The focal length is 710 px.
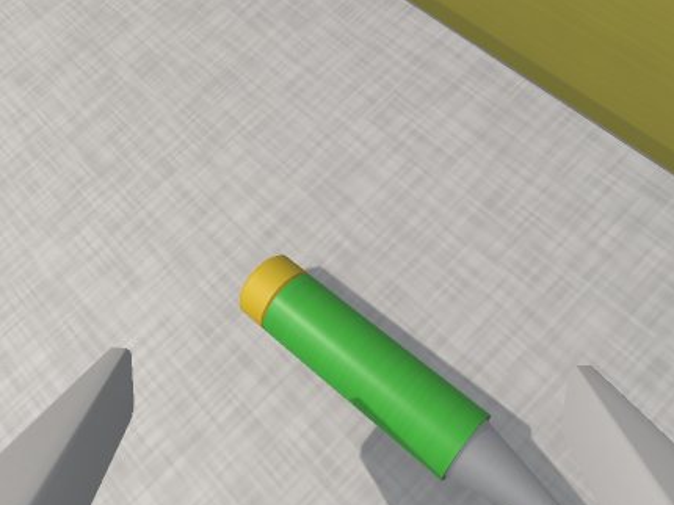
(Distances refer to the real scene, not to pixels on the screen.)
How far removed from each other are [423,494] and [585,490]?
0.119ft

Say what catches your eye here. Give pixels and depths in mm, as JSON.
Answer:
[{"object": "marker", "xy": [398, 392], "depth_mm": 162}]

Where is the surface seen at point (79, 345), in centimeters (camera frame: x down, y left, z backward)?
(2.6, 7.3, -20.0)

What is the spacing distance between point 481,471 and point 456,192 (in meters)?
0.08

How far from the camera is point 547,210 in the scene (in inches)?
7.53

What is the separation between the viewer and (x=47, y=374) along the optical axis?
199 millimetres

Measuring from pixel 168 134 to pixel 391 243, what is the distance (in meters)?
0.08

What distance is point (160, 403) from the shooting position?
0.623ft

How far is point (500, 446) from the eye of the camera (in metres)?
0.16

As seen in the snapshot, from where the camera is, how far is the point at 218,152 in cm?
21.7

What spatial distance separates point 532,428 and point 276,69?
5.18 inches

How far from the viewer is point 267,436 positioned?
0.595 ft

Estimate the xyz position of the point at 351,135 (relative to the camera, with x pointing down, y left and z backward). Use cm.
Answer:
(-3.5, -0.4, -21.1)

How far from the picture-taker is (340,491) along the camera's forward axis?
0.569 feet

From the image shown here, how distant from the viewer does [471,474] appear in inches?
6.14
